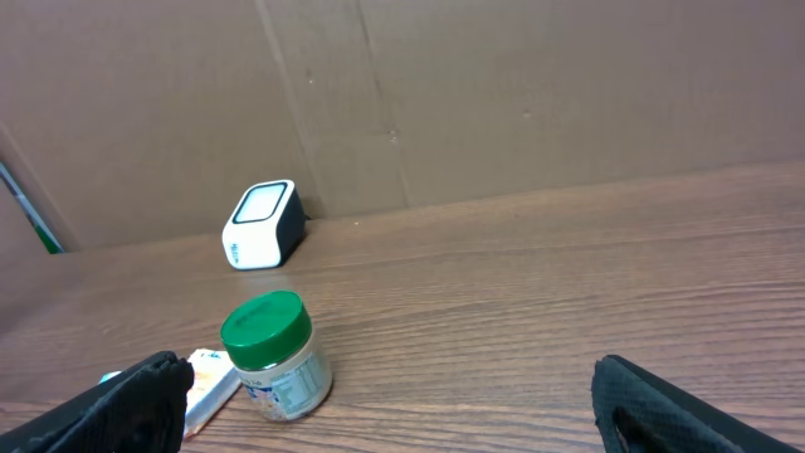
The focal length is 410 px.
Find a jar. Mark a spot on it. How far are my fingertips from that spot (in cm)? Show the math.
Where the fingertips would meet: pixel (398, 374), depth ≈ 9.5 cm
Jar: pixel (269, 339), depth ≈ 29.1 cm
Forward = object depth − fingertip depth = 29.1 − 9.5 = 19.6 cm
Right of the fingertips ≈ -9.2 cm
Down from the fingertips ≈ 4.7 cm
Distance = √(forward² + right² + down²) = √(19.6² + (-9.2)² + 4.7²) = 22.2 cm
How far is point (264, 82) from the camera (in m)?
0.618
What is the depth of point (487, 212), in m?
0.578
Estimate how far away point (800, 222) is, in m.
0.398
